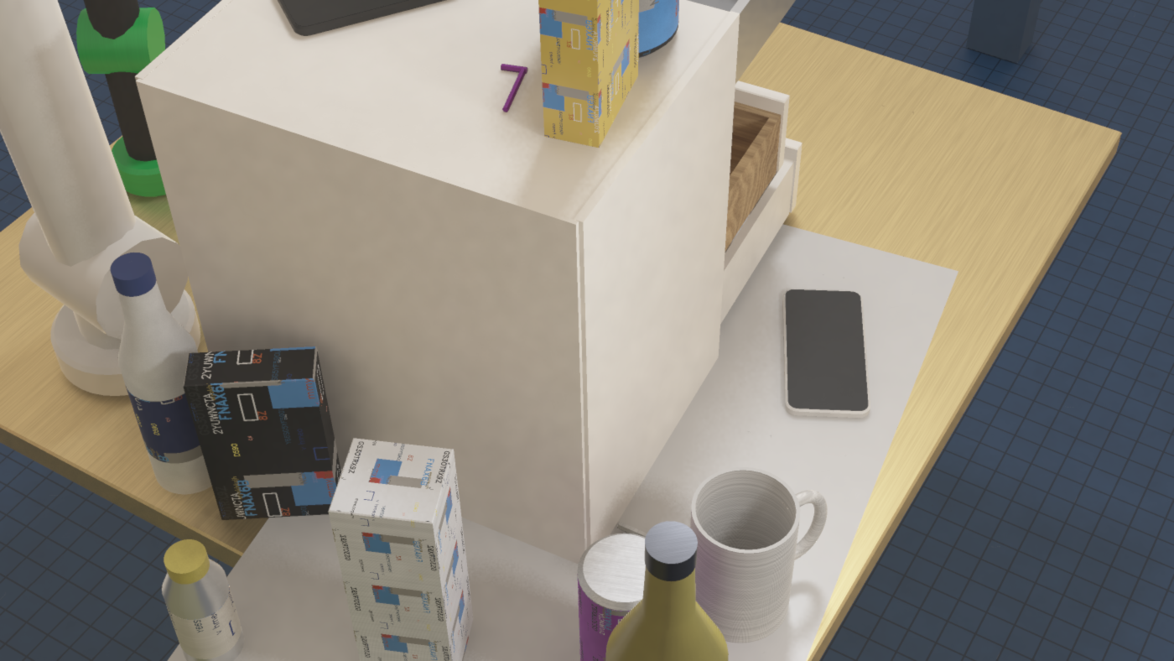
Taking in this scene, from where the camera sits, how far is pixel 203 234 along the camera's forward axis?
1210mm

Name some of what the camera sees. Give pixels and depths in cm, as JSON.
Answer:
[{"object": "mug", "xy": [749, 523], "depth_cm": 123.4}, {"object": "bottle", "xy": [200, 604], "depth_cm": 115.4}]

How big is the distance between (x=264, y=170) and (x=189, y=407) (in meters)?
0.204

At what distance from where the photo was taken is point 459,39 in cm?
115.1

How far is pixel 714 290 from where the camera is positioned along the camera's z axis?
1.346 meters

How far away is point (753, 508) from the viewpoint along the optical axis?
4.005 feet

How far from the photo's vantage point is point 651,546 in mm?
912

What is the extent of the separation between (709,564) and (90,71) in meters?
0.764

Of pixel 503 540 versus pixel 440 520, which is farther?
pixel 503 540

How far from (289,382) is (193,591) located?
16.7 centimetres

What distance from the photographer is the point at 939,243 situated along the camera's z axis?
1.526 meters

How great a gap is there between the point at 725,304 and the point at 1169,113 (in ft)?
4.839

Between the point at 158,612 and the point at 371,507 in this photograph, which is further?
the point at 158,612

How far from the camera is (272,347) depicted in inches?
50.00

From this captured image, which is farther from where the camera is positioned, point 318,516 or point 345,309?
point 318,516

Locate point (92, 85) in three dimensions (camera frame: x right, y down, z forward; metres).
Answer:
(-0.836, -0.415, 2.719)

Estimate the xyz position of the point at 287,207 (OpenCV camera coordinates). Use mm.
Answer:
(-212, -87, 1139)

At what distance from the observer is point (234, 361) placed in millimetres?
1208
